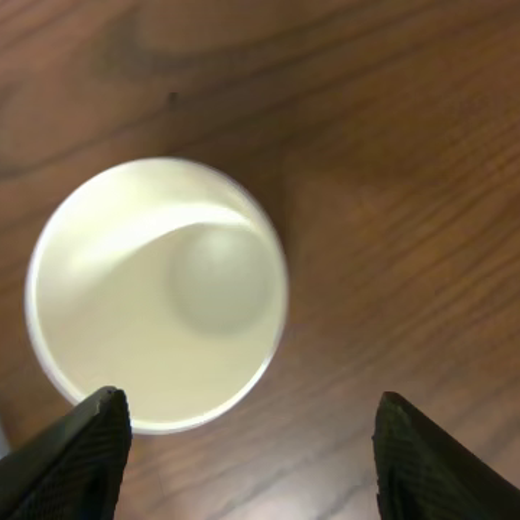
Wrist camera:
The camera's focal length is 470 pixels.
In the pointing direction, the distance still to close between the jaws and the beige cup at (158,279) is 10.7 centimetres.
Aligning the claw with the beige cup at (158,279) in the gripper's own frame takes 3.8 centimetres left and 2.1 centimetres down.
